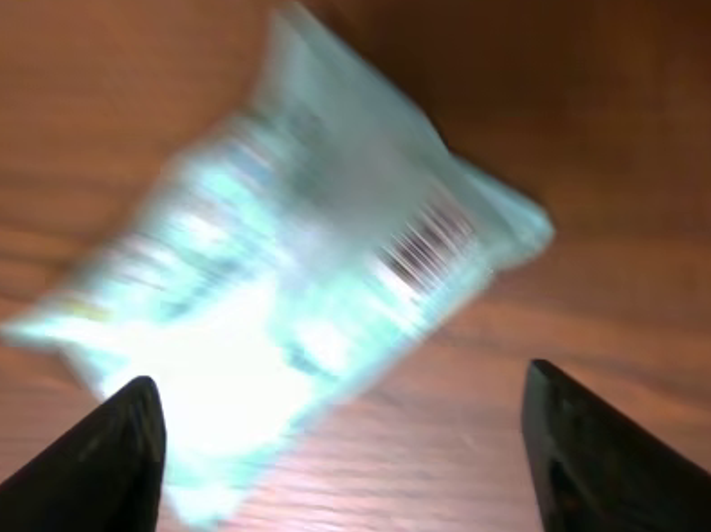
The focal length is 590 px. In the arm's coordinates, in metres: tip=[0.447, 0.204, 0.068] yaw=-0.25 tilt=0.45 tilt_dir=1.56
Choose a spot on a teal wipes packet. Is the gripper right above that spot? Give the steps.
Teal wipes packet: pixel (319, 234)
Where the gripper would land: (357, 331)
Gap right in the picture ≈ -0.011 m
Gap up in the picture ≈ 0.027 m
Picture right, in the arm's axes = (cos(yaw), sin(yaw)) = (cos(-0.25), sin(-0.25)) = (0.969, -0.247)
Picture up, in the arm's axes = (-sin(yaw), cos(yaw)) = (0.247, 0.969)
Move = gap right × picture right + gap up × picture up = -0.011 × (0.969, -0.247) + 0.027 × (0.247, 0.969) = (-0.004, 0.029) m
Target = tip + move = (0.447, 0.204) + (-0.004, 0.029) = (0.443, 0.233) m
Distance to move = √((-0.004)² + 0.029²) = 0.029 m
Lined up (within 0.02 m)? 0.029 ≥ 0.02, so no
